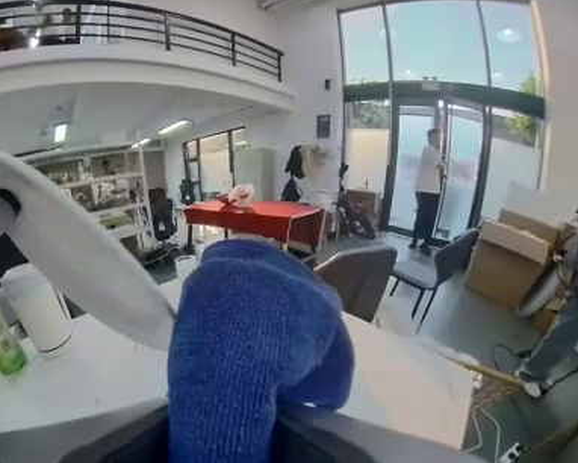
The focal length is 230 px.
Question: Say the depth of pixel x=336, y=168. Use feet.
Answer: 14.5

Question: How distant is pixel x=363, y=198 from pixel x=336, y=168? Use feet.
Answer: 2.5

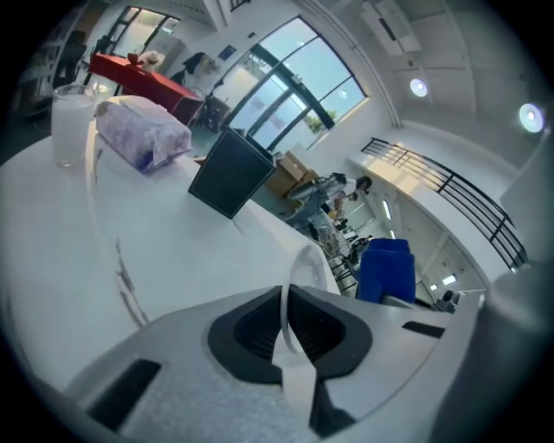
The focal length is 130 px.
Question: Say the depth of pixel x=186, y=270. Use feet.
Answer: 0.4

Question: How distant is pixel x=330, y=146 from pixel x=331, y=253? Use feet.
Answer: 12.4

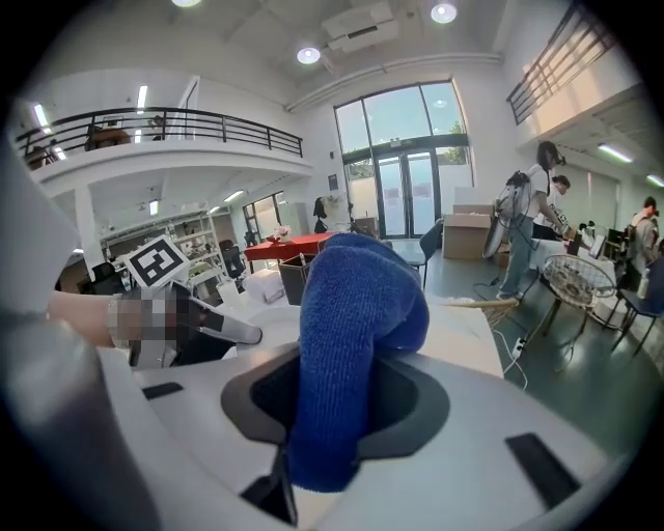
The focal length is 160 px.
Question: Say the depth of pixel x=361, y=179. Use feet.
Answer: 13.4

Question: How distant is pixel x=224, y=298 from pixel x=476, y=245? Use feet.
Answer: 10.2

